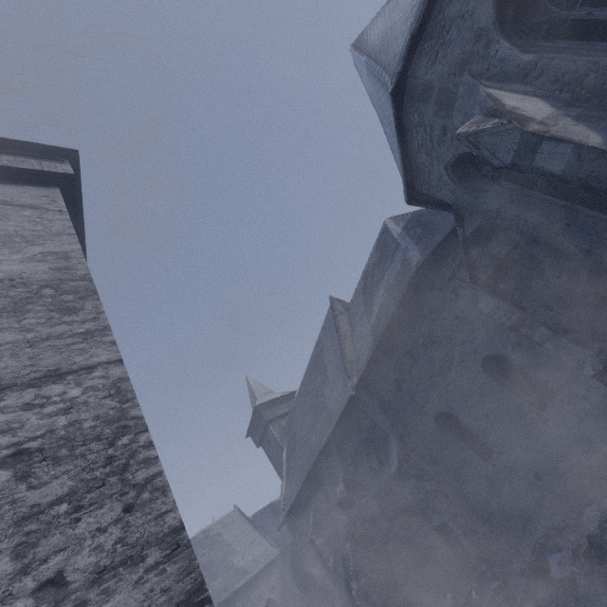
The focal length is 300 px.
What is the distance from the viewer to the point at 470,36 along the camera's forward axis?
483 cm

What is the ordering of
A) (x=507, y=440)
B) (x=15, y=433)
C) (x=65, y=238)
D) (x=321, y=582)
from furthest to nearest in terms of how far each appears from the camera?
(x=321, y=582), (x=507, y=440), (x=65, y=238), (x=15, y=433)

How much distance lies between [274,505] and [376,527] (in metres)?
26.1

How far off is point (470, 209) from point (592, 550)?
6.65 meters

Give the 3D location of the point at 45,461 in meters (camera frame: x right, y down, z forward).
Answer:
(-2.61, 1.60, 3.08)

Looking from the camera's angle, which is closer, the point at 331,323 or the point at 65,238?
the point at 65,238

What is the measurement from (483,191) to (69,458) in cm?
801

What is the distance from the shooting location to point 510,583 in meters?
7.61

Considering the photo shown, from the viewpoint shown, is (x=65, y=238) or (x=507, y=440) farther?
(x=507, y=440)

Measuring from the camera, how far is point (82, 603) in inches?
93.5

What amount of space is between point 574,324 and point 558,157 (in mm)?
3379

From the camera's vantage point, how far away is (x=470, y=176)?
6391 millimetres

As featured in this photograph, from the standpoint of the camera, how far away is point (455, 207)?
23.2 feet

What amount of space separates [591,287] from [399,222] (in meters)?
9.35

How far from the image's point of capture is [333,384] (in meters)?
16.1

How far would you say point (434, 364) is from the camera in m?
10.8

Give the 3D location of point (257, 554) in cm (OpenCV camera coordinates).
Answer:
(-386, 2106, 2548)

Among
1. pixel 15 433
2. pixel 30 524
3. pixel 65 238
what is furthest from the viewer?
pixel 65 238

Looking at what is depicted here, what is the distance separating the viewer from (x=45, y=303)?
15.8ft

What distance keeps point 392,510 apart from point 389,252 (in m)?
10.1

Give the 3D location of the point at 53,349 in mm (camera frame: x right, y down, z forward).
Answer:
(-3422, 630, 4156)

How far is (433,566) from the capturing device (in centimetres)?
1167

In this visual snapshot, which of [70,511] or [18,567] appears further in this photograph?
[70,511]
